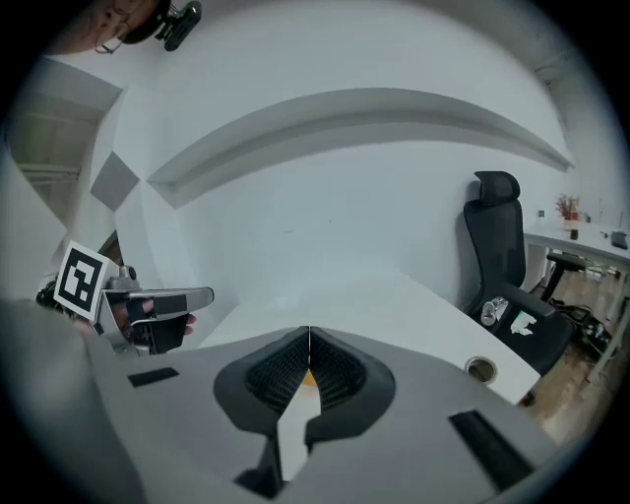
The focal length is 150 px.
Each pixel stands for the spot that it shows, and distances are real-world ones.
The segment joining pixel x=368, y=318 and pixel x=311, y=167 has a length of 22.4 inches.
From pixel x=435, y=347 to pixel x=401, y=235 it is 18.1 inches.
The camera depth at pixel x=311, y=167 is 21.3 inches.
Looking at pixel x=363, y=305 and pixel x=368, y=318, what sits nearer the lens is pixel x=368, y=318.
